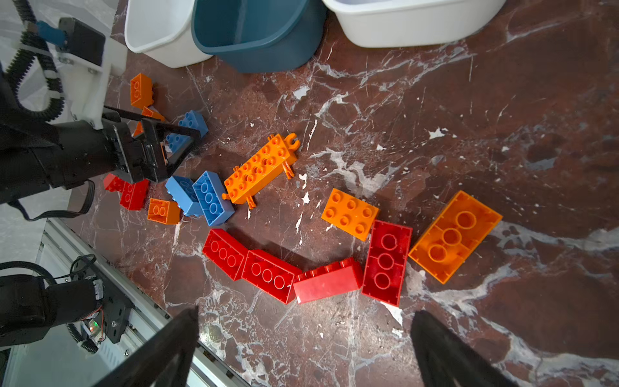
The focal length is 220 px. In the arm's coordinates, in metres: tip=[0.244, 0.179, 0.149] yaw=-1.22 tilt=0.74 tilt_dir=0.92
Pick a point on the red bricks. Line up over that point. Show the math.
Red bricks: at (268, 274)
Where the gripper would land: (354, 272)
Error right in the picture ≈ -0.099 m
Error up in the picture ≈ -0.011 m
Picture right, in the arm's axes = (cos(yaw), sin(yaw)) = (cos(-1.22), sin(-1.22)) = (0.344, -0.939)
Picture up, in the arm's axes = (-sin(yaw), cos(yaw)) = (0.939, 0.344)
Move = error right × picture right + error up × picture up = -0.099 × (0.344, -0.939) + (-0.011) × (0.939, 0.344) = (-0.044, 0.089) m
Target = tip + move = (0.244, 0.179) + (-0.044, 0.089) = (0.200, 0.268) m
Distance to move = √((-0.044)² + 0.089²) = 0.099 m
Lined up to begin with (within 0.02 m)? 0.099 ≥ 0.02, so no
